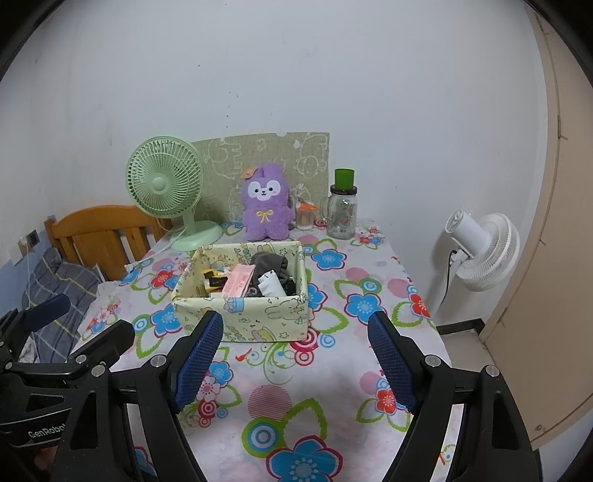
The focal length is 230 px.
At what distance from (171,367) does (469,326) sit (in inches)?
62.74

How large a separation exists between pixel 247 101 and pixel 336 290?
1.887ft

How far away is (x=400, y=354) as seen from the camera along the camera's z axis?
0.08m

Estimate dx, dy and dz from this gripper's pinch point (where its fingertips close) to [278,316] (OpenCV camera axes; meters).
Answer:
(-0.024, 0.049, 0.175)

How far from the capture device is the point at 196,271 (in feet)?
1.24

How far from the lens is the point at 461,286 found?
919mm

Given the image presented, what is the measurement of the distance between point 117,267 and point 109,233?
18.2cm

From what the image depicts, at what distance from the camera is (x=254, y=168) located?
639mm

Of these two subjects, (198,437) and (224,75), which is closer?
(198,437)

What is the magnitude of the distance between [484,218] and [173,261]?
1.02 meters

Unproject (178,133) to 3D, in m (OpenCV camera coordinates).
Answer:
(-0.372, -0.387, 0.590)

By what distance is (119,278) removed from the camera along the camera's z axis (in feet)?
2.83

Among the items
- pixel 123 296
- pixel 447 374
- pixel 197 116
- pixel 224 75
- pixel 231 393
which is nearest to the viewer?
pixel 447 374

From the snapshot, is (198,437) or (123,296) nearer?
(198,437)

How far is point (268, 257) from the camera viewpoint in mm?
379

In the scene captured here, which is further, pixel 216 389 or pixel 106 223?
pixel 106 223

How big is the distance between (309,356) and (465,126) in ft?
2.82

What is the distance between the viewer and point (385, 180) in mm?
668

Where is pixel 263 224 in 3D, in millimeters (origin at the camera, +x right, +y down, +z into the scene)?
(-84, -79, 605)

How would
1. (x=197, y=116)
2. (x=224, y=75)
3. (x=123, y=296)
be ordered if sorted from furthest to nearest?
1. (x=197, y=116)
2. (x=224, y=75)
3. (x=123, y=296)

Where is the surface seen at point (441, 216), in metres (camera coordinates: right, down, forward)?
(0.548, -0.139, 0.718)

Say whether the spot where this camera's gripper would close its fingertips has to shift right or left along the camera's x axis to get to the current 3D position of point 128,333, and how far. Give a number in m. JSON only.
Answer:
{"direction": "left", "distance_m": 0.106}

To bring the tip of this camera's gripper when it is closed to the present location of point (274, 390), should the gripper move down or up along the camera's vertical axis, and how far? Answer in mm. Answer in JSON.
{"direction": "down", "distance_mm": 149}

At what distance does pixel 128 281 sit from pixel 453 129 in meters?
1.10

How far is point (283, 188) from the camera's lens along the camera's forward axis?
61.9 cm

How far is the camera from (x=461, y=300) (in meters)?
0.97

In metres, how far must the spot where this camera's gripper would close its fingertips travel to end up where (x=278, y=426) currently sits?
0.20
